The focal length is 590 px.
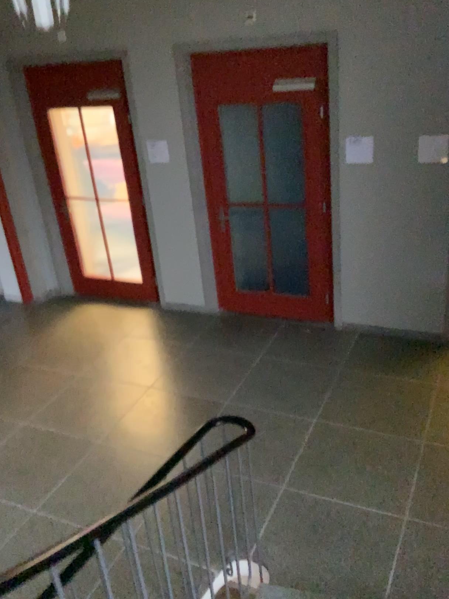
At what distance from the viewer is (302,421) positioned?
4.18 m

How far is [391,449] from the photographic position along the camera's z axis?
12.6ft

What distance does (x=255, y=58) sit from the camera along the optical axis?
4.65 meters

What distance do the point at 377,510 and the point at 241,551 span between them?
0.87 meters

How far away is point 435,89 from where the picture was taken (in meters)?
4.15

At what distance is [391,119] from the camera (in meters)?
4.36

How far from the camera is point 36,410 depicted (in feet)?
15.1

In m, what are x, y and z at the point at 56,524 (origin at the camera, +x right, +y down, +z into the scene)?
(-0.99, 1.32, 3.56)

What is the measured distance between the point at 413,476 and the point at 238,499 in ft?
3.82

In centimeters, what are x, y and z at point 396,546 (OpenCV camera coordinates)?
(91, 130, 319)

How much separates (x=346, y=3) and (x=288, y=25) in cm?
45

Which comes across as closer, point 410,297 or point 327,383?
point 327,383

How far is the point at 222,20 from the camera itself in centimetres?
456

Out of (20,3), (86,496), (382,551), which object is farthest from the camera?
(86,496)

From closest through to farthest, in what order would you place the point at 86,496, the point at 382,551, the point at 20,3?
the point at 20,3 → the point at 382,551 → the point at 86,496

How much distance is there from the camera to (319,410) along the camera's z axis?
168 inches

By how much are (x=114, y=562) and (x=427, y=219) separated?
3.29 m

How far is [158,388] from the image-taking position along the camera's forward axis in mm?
4764

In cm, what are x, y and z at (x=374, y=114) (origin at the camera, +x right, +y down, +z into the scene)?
(113, -139, 440)

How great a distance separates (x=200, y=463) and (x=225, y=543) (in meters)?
1.03

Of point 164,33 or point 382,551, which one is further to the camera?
point 164,33

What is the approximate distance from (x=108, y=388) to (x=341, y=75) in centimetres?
304
